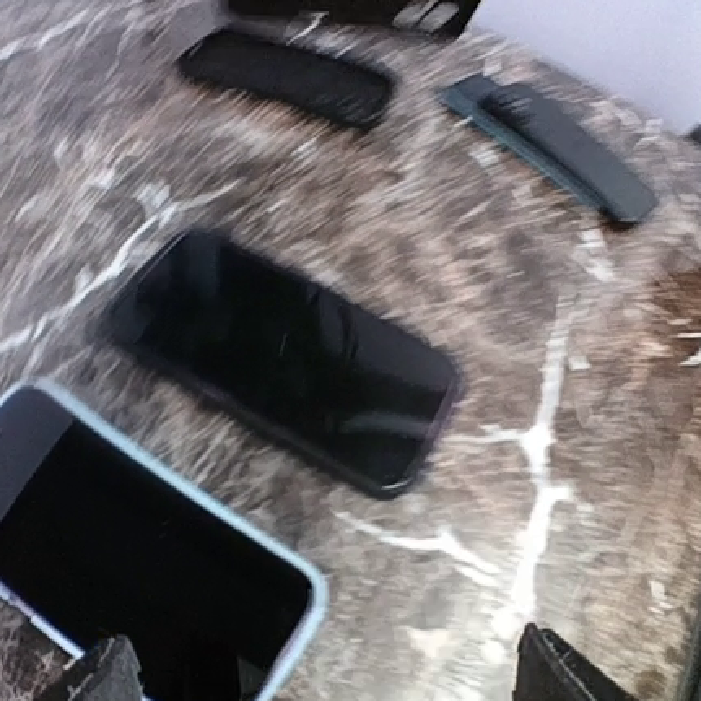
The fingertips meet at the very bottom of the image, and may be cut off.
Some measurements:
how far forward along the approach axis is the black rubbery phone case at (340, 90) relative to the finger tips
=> 33.6 centimetres
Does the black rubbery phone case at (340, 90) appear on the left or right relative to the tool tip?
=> right
